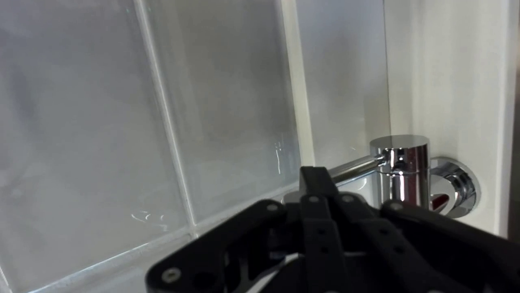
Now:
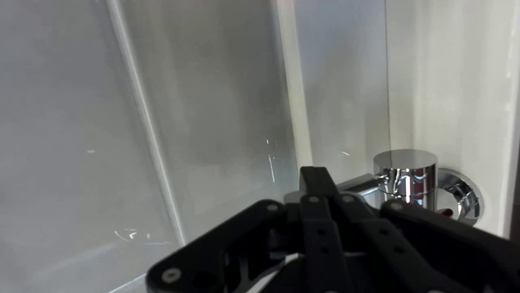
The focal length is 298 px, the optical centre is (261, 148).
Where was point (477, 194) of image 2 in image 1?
[473, 182]
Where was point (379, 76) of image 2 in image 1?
[379, 70]
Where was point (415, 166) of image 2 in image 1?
[409, 146]
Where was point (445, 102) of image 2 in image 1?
[441, 92]
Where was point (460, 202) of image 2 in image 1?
[457, 190]
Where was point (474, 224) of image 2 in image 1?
[471, 213]
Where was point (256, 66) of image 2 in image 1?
[261, 56]
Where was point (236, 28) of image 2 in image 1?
[243, 20]
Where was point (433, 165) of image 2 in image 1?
[425, 145]
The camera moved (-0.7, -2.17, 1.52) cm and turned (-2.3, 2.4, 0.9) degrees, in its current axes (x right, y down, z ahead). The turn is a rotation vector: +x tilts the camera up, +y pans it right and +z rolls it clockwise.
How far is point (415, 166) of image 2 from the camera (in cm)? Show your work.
Same point in image 1: (409, 146)
Lens distortion: small
Corrected for the turn = (409, 146) rotated by (2.3, -2.4, -0.9) degrees = (394, 132)
Disparity in y = 132 - 166 = -34 px
Pixels from centre = 132 - 148 = -16 px
Depth = (focal length * move down - pixels from centre * move ahead) / disparity = (298 * (-2.17) - (-16) * 1.52) / (-34) = (-646.66 - (-24.32)) / (-34) = -622.34 / (-34) = 18.3 cm
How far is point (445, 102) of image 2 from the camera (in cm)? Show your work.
Same point in image 1: (441, 92)
Lens distortion: small
Corrected for the turn = (441, 92) rotated by (2.3, -2.4, -0.9) degrees = (425, 78)
Disparity in y = 78 - 102 = -24 px
Pixels from centre = 78 - 148 = -70 px
Depth = (focal length * move down - pixels from centre * move ahead) / disparity = (298 * (-2.17) - (-70) * 1.52) / (-24) = (-646.66 - (-106.4)) / (-24) = -540.26 / (-24) = 22.5 cm
